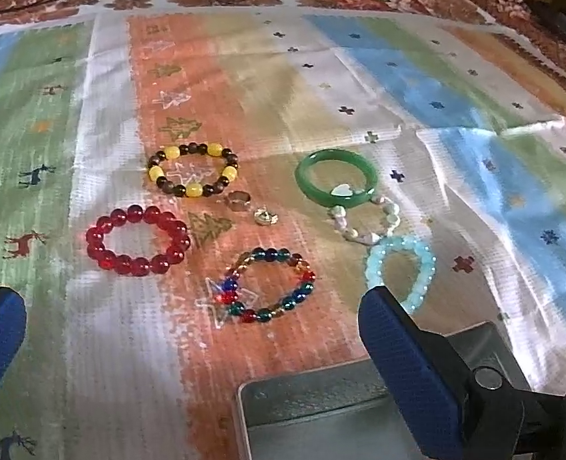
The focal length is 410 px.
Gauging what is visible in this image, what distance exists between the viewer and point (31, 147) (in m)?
0.34

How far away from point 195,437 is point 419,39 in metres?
0.75

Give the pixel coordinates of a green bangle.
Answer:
(337, 175)

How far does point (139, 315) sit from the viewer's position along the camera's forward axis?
9.58 inches

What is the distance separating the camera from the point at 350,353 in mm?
254

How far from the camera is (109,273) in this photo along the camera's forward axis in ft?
0.86

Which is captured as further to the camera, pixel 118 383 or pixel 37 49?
pixel 37 49

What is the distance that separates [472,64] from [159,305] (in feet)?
2.26

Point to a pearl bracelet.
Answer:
[365,219]

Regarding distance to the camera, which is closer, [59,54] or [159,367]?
[159,367]

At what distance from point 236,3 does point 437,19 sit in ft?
1.59

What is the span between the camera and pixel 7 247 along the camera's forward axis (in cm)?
25.6

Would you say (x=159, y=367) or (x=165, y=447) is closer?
(x=165, y=447)

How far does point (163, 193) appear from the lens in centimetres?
32.7

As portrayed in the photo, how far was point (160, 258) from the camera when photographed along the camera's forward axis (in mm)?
277

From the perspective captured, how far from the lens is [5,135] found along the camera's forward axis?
1.119 feet

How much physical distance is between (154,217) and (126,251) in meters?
0.04

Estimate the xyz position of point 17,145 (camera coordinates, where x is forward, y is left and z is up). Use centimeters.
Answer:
(33.4, 25.9, 7.9)

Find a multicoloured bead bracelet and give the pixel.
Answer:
[268,285]

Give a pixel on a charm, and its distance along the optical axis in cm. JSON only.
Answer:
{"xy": [267, 218], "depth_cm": 32.0}

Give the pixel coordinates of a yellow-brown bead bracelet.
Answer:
(192, 170)

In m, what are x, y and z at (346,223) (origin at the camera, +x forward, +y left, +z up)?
(0.337, -0.053, 0.005)

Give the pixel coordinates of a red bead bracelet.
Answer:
(138, 241)
